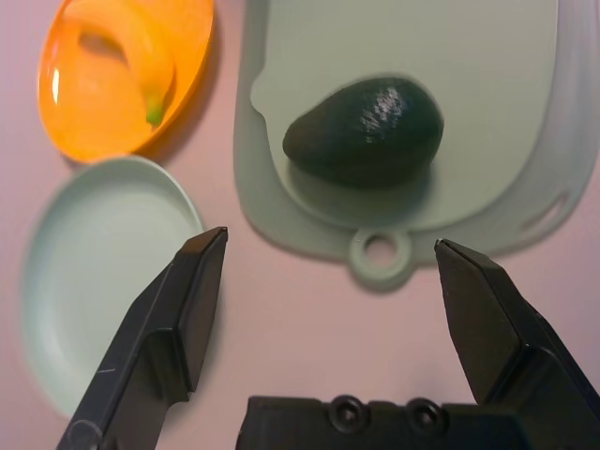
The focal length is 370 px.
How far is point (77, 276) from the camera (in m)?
0.32
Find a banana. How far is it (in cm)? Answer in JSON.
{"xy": [117, 21], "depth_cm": 31.3}
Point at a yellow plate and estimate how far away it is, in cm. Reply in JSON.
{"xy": [92, 112], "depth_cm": 34.9}
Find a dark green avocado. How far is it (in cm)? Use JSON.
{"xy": [373, 135], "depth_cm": 17.3}
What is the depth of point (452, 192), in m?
0.21
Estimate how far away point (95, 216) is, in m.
0.32
